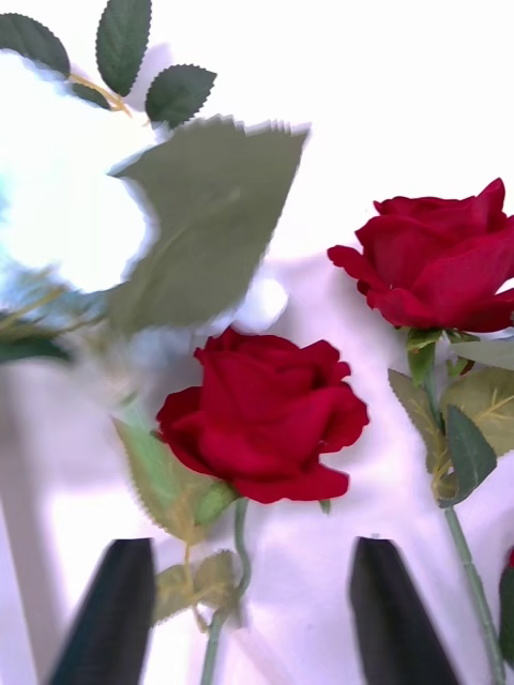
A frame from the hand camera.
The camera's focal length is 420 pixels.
**Question:** Tell me how far into the scene the deep-red fabric rose at x=262, y=429 sits, measured from the camera.
**Answer:** About 172 mm from the camera.

**Question:** How much distance separates the camera from the surface at x=477, y=440?
**Answer:** About 162 mm from the camera.

**Question:** How far is the surface at x=489, y=538 from where the picture was taken?
**Answer:** The camera is 226 mm from the surface at x=489, y=538.

**Question:** how far is the deep-red fabric rose at x=262, y=429 from the surface at x=364, y=524 in real life
**Answer:** I get 99 mm.

**Question:** Looking at this photo, what's the depth of the surface at x=274, y=656?
**Answer:** 218 mm or so.

